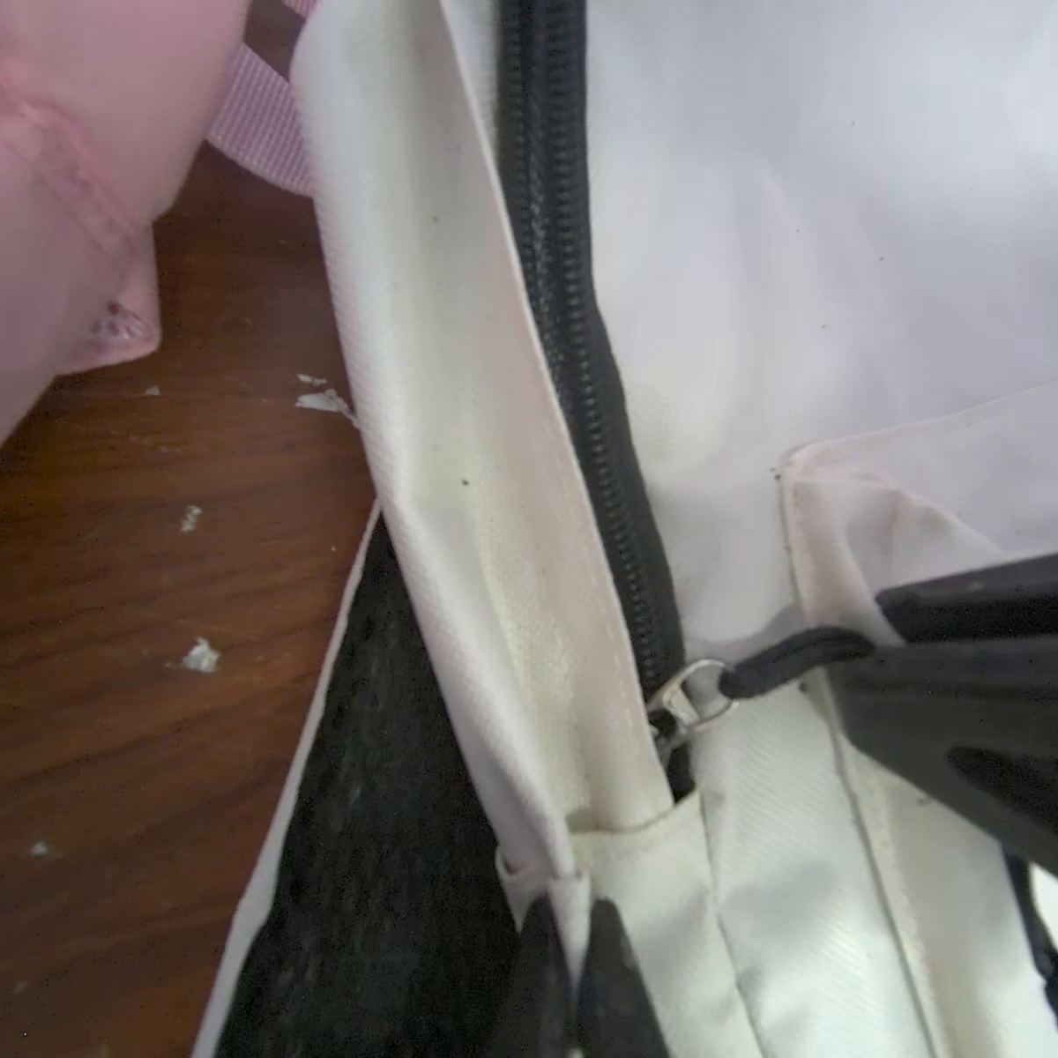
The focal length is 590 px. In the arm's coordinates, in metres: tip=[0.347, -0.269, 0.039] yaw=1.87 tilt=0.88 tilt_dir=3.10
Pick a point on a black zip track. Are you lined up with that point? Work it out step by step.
Black zip track: at (613, 468)
Going straight down, the gripper lands at: (560, 878)
Error right in the image ~ 0.007 m
Error up in the image ~ 0.066 m
Image right, in the arm's axes = (cos(yaw), sin(yaw)) = (cos(1.87), sin(1.87)) = (-0.295, 0.956)
Image up, in the arm's axes = (-sin(yaw), cos(yaw)) = (-0.956, -0.295)
Move = error right * image right + error up * image up = 0.007 * (-0.295, 0.956) + 0.066 * (-0.956, -0.295) = (-0.065, -0.013) m
New position = tip + move = (0.347, -0.269) + (-0.065, -0.013) = (0.282, -0.282) m
Distance to move = sqrt((-0.065)**2 + (-0.013)**2) = 0.066 m
Lined up (within 0.02 m)? 0.066 >= 0.02, so no
